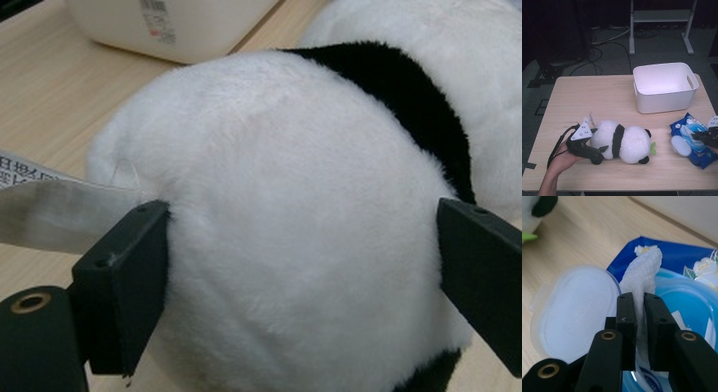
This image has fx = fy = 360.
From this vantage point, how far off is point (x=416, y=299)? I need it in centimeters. 8.6
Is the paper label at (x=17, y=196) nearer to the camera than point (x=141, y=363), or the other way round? paper label at (x=17, y=196)
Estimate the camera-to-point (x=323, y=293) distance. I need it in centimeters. 7.9
